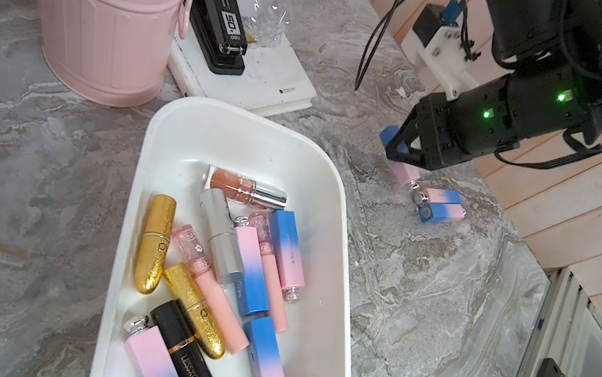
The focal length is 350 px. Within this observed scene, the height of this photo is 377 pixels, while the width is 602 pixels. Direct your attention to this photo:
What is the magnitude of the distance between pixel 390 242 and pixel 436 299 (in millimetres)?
89

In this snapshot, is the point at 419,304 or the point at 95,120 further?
the point at 419,304

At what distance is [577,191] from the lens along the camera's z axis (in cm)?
56.5

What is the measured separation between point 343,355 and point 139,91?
10.36 inches

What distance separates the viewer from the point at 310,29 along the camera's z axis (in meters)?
0.504

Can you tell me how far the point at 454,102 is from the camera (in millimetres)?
343

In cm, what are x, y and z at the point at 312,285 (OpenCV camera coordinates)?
(1.1, 8.4, 31.0)

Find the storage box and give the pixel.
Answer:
(234, 136)

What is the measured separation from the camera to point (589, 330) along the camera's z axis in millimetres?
556

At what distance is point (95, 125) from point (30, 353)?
0.166m

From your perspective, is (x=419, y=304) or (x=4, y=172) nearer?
(x=4, y=172)

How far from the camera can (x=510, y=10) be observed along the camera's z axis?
0.868 feet

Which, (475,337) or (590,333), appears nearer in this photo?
(475,337)

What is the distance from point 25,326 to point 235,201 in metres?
0.165

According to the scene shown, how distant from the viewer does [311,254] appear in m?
0.325

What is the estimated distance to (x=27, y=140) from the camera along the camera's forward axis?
27.6 cm

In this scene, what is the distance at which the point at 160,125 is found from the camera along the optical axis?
0.854 feet

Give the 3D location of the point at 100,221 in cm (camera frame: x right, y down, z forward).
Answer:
(-15.0, 2.5, 27.3)
